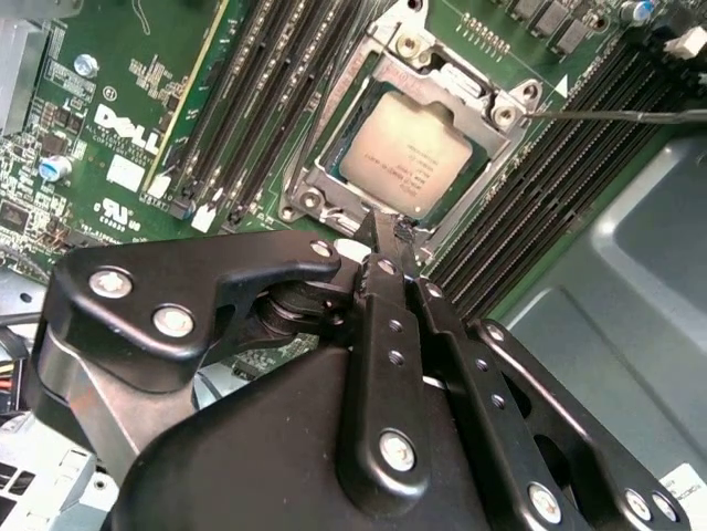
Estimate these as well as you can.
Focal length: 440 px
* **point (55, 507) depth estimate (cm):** 19.3
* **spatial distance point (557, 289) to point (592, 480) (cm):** 12.8
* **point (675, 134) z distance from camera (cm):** 18.0
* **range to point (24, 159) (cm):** 17.9
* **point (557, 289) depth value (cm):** 20.0
